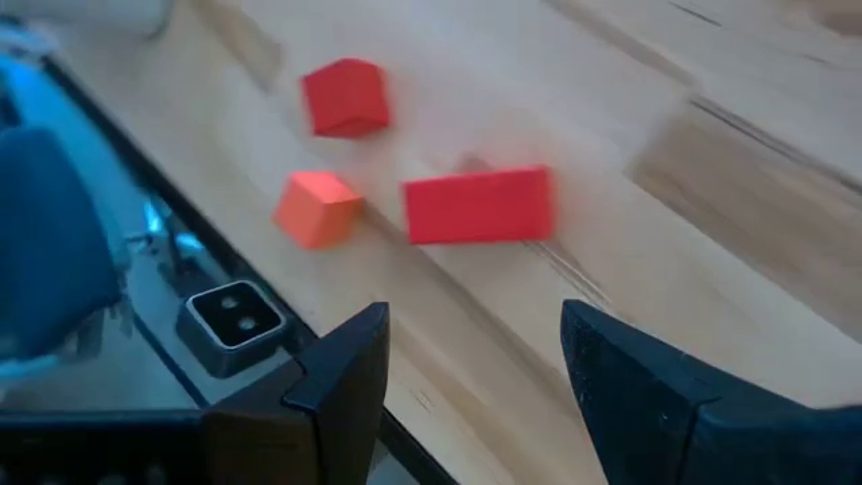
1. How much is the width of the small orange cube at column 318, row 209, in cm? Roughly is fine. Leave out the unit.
4
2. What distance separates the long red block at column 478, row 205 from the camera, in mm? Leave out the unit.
182
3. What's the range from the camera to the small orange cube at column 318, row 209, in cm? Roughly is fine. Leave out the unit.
22
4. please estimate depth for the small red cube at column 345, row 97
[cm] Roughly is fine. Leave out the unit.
20
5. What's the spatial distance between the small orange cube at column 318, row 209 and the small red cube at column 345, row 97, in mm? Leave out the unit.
56
